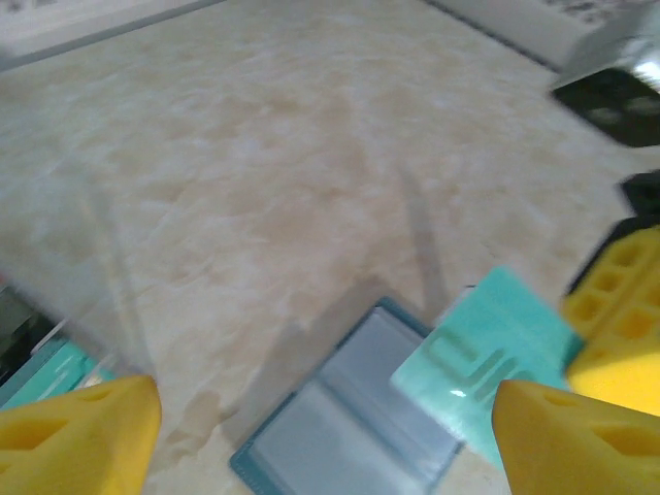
### Depth to the teal credit card @ (494, 354), please. (Unit: centimeters) Digits only.
13.8

### Give the 3D distance separating the teal credit card @ (494, 354) and pixel (576, 438). (Unit: centimeters) Digits only.
7.5

### In this picture, how far from the camera is pixel (471, 88) in centimeters? Digits only.
49.4

### distance from camera to pixel (323, 278) in centimeters? Digits only.
32.3

